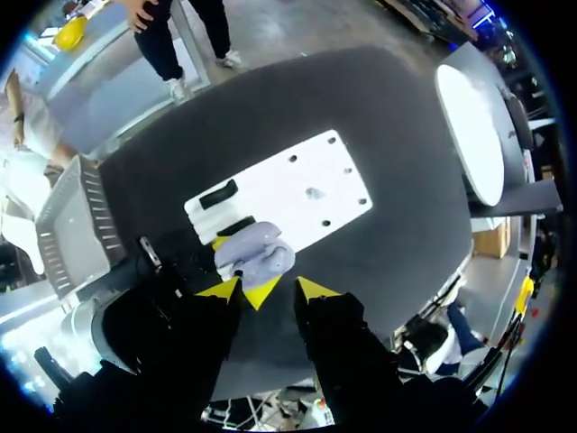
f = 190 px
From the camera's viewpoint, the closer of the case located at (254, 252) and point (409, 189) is the case located at (254, 252).
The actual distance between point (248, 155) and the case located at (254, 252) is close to 22.3 cm.
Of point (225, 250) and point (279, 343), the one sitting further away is point (279, 343).
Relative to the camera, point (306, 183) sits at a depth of 31.0 cm.
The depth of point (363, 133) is 32.3 cm.
